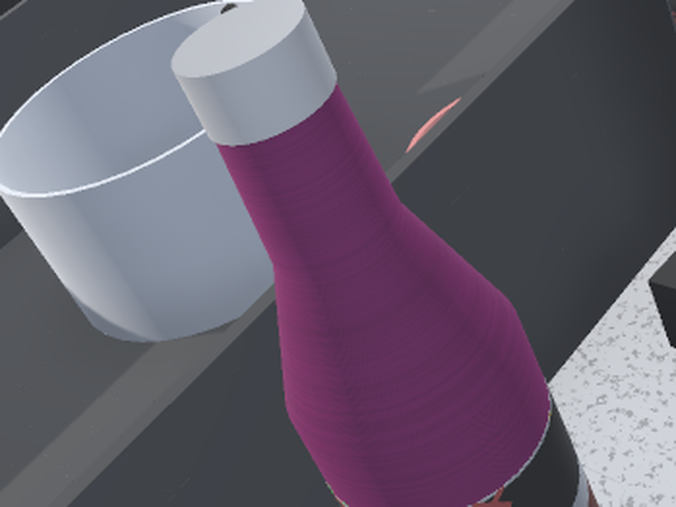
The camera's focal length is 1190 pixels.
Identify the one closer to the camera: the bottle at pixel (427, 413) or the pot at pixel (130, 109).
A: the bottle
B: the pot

A

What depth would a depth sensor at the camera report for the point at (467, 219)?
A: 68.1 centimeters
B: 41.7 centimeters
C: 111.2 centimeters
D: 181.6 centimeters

B

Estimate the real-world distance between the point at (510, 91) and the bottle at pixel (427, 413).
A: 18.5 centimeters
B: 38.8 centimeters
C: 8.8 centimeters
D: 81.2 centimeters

A

